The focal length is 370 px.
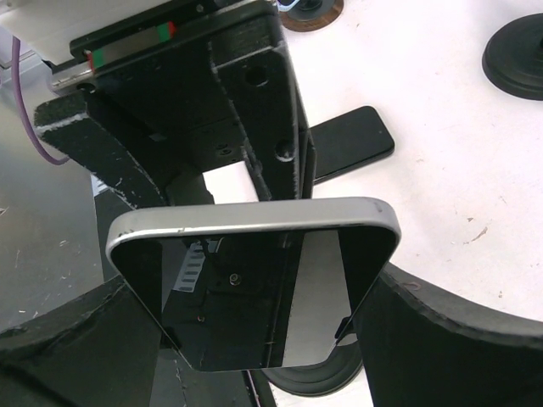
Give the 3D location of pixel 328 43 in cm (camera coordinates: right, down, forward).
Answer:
(7.8, -21.9, 50.4)

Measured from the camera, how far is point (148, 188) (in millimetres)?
141

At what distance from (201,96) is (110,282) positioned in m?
0.068

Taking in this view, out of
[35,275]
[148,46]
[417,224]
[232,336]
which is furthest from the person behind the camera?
[35,275]

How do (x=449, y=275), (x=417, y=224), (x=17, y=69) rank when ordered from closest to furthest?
(x=449, y=275)
(x=417, y=224)
(x=17, y=69)

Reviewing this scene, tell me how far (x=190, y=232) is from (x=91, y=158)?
0.064m

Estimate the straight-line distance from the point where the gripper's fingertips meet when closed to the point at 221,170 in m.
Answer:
0.315

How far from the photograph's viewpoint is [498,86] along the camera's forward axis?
40.7 cm

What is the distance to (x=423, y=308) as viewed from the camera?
86mm

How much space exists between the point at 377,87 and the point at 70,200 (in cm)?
43.1

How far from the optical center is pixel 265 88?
0.112 metres

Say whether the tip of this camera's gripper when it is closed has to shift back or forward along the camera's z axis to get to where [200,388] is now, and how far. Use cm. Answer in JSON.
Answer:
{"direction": "forward", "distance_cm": 19.0}

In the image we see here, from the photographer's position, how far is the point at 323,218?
87 millimetres

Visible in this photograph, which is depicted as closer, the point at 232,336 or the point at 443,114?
the point at 232,336

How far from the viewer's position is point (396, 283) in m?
0.103

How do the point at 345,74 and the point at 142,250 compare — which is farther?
the point at 345,74

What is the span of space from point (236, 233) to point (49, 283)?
45.2 cm

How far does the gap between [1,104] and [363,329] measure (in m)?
0.776

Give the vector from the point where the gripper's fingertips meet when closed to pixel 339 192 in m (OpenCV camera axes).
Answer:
(0.079, -0.030, 0.248)

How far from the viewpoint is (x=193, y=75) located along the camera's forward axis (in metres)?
0.119

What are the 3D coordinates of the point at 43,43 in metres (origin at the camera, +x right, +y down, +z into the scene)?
(-0.071, -0.050, 0.112)

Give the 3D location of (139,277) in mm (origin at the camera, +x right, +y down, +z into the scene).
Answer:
(-36, 20, 97)

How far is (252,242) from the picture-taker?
0.091 m

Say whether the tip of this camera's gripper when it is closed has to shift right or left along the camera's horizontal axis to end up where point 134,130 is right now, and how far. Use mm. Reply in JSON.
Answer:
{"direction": "left", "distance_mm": 45}

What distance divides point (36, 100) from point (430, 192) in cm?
64.6

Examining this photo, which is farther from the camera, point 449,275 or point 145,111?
point 449,275

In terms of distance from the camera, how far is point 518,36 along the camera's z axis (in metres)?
0.415
